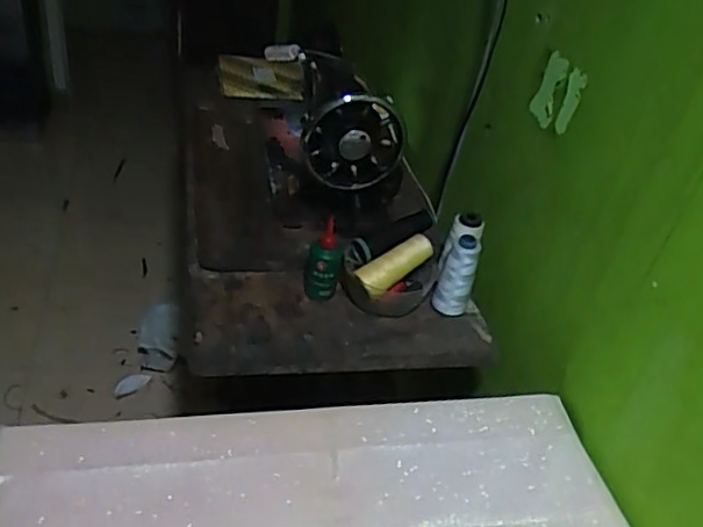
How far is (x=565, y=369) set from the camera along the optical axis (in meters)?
0.78

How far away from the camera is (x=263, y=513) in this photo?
24.55 inches

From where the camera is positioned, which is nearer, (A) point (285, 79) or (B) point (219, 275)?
(B) point (219, 275)

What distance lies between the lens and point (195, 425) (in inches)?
27.11

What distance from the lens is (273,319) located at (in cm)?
84.9

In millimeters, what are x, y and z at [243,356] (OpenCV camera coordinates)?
(-131, 113, 802)

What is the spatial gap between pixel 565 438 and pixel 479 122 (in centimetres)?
45.1

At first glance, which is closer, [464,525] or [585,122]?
[464,525]

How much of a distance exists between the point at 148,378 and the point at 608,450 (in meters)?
1.20

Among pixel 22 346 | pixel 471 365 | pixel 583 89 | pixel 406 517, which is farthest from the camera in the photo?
pixel 22 346

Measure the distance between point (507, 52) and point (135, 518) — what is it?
2.228ft

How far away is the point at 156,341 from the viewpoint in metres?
1.63

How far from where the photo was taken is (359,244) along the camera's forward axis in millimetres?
875

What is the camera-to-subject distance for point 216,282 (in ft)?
2.88

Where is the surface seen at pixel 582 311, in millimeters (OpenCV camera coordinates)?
(259, 54, 761)

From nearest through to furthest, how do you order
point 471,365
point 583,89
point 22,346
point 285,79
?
point 583,89 → point 471,365 → point 285,79 → point 22,346

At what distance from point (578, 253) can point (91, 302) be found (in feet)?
4.75

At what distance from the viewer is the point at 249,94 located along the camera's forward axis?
1309 mm

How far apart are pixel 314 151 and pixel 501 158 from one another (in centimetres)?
26.8

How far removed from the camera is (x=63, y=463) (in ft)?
2.08

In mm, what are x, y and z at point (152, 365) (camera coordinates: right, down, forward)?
(-490, 251, 1629)

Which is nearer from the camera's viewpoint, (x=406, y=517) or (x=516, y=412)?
(x=406, y=517)

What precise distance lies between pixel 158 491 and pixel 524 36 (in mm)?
668
